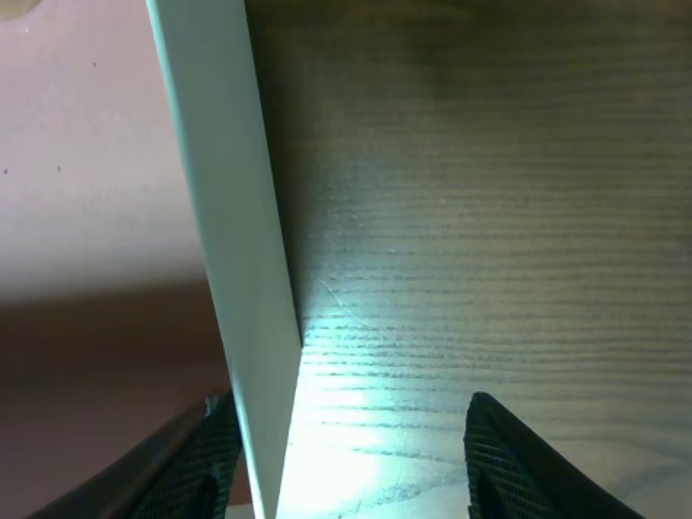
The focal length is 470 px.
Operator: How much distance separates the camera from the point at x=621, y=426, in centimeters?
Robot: Approximately 20.4 centimeters.
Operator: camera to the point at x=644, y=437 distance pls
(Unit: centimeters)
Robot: Approximately 20.5 centimeters.
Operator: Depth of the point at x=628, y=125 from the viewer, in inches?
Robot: Approximately 6.6 inches.
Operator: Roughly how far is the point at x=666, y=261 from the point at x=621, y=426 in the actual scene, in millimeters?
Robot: Approximately 75 millimeters.
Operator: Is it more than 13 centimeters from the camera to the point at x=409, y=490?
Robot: Yep.
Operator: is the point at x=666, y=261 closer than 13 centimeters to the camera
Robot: Nope.
